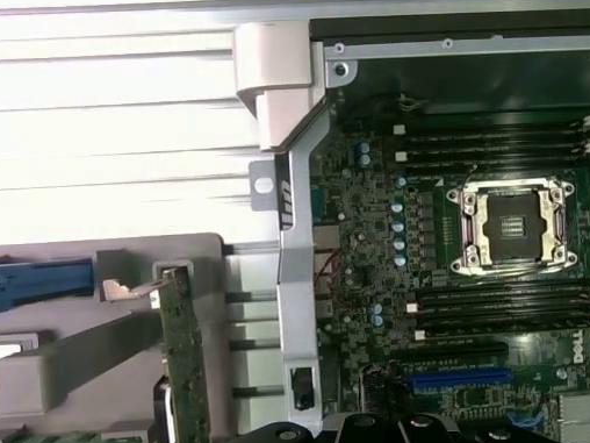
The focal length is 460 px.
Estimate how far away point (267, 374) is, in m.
0.379
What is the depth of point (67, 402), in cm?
36.7
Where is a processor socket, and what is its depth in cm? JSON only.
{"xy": [515, 235], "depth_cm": 35.9}
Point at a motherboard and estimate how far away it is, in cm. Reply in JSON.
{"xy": [498, 252], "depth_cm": 35.9}
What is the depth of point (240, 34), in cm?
20.6
